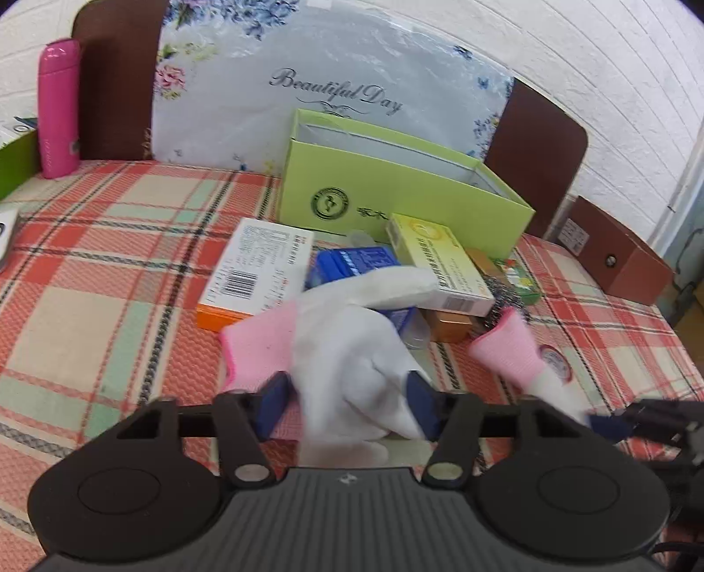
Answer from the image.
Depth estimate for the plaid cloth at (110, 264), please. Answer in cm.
about 21.4cm
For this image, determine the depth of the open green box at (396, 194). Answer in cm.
about 30.2cm
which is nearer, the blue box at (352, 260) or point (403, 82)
the blue box at (352, 260)
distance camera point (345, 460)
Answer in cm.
about 12.1cm
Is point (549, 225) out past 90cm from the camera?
no
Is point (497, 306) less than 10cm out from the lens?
no
